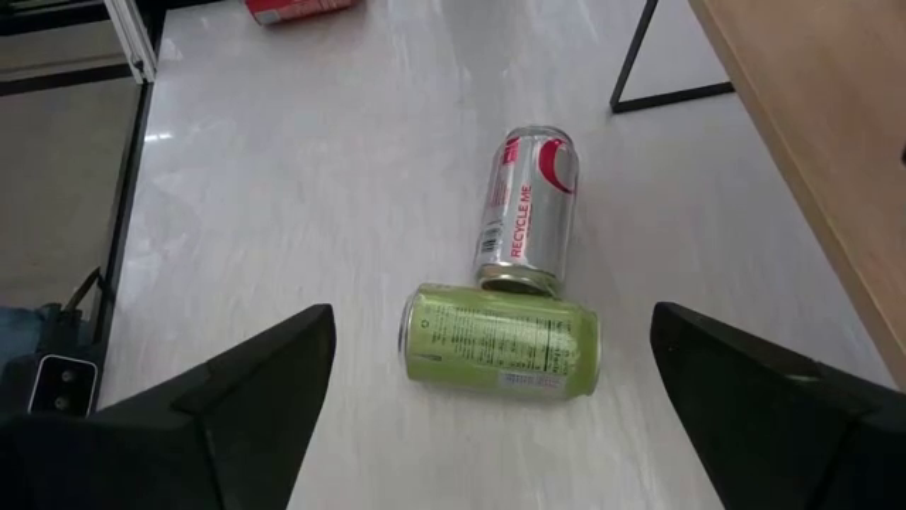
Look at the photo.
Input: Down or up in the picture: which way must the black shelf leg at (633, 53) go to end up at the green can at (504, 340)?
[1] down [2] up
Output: [1]
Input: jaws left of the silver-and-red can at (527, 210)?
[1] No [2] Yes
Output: [2]
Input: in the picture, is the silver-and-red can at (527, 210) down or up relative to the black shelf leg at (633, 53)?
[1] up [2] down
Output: [2]
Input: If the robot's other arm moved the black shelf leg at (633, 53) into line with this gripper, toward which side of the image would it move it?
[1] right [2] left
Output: [2]
